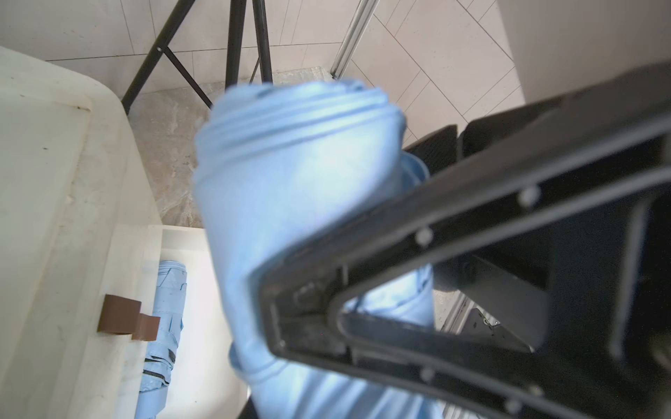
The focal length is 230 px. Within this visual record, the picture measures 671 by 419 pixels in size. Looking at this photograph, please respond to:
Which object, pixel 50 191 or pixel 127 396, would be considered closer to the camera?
pixel 50 191

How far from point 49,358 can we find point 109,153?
0.339 feet

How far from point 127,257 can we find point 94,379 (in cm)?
7.4

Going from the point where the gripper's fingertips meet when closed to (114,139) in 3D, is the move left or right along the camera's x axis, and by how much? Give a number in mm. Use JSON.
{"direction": "left", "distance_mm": 133}

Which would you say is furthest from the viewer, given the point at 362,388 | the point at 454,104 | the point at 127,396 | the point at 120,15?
the point at 454,104

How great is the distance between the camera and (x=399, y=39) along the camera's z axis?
61.9 centimetres

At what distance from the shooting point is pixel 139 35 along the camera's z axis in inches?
15.14

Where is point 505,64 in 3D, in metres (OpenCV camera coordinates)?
(0.386, -0.314, 0.503)

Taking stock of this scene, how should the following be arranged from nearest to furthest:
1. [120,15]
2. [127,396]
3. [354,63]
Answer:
[127,396]
[120,15]
[354,63]

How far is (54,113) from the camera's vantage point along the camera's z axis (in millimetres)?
142

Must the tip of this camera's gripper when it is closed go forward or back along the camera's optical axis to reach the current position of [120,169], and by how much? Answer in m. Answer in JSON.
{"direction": "forward", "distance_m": 0.057}

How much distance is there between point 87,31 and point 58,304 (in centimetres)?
43.9

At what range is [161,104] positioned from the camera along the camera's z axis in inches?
17.04

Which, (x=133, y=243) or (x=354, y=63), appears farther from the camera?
(x=354, y=63)

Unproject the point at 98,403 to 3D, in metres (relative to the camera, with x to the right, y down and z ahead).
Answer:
(-0.137, 0.104, 0.141)

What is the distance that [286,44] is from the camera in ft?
1.912

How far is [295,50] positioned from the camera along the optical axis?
2.016 ft

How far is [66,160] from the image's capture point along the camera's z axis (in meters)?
0.135

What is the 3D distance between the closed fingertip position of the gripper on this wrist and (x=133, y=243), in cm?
18.1

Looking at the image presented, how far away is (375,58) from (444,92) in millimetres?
223

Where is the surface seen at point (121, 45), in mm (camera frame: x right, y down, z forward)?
(-330, -266, 379)

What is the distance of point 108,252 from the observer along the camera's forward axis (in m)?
0.141

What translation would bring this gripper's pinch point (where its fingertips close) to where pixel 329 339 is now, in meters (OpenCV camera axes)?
(0.001, -0.023, -0.039)

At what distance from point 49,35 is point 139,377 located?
44.0 centimetres

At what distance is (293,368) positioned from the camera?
62 millimetres

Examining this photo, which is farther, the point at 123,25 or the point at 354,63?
the point at 354,63
